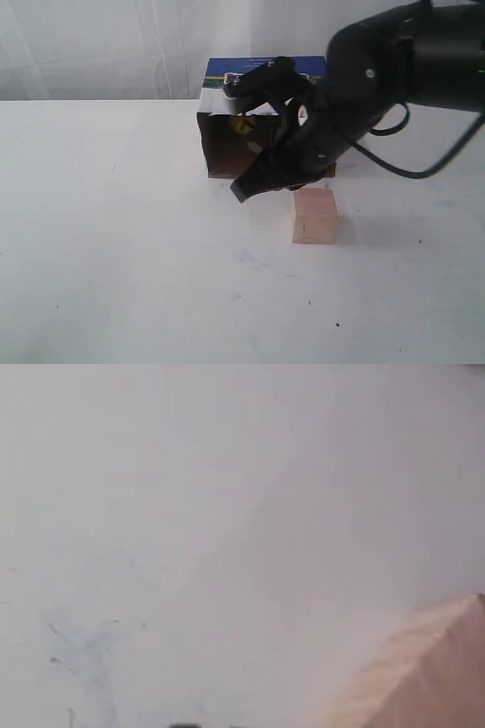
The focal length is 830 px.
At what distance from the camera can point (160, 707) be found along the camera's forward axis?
0.267m

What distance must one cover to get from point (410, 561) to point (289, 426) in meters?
0.062

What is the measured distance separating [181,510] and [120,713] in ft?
0.230

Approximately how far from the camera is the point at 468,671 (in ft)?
0.724

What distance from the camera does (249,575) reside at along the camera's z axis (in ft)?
0.910

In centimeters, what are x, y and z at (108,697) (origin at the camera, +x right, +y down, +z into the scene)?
(-4.3, 4.9, 26.5)

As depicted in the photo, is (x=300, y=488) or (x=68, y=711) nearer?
(x=68, y=711)

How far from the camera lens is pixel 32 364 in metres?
0.280

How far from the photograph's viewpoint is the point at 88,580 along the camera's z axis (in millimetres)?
271

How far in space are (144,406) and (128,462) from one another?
2.0cm

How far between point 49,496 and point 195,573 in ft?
0.180

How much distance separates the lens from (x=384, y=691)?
0.737ft

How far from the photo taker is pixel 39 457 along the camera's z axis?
27.5 cm

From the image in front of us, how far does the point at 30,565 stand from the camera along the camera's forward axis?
269 millimetres

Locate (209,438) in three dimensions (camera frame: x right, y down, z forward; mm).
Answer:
(-11, -36, 283)

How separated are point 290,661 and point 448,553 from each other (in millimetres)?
66

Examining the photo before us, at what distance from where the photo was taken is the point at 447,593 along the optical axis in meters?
0.285

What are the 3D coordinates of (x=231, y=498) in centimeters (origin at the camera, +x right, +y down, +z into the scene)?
(-0.4, -1.6, 28.1)

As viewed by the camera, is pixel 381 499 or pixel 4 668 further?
pixel 381 499

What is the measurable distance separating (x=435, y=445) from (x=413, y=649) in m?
0.088

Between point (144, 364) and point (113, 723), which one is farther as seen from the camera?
point (144, 364)
